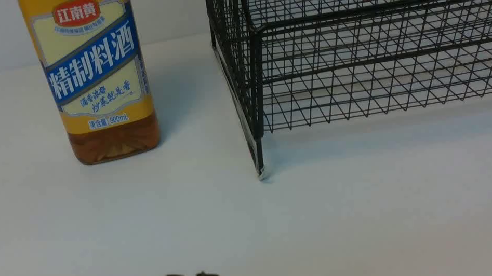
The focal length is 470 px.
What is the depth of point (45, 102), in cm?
48.9
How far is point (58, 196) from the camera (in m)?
0.373
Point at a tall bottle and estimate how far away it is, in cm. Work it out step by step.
Location: (83, 34)
Opposite edges: (48, 83), (143, 62)
Size in the image = √((143 − 48)² + (83 − 62)²) = 97 px
Actual size ≈ 7.2 cm
Depth = focal length × actual size / size in the image = 470 × 7.2 / 97 = 34.9 cm
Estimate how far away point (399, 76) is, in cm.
41.9
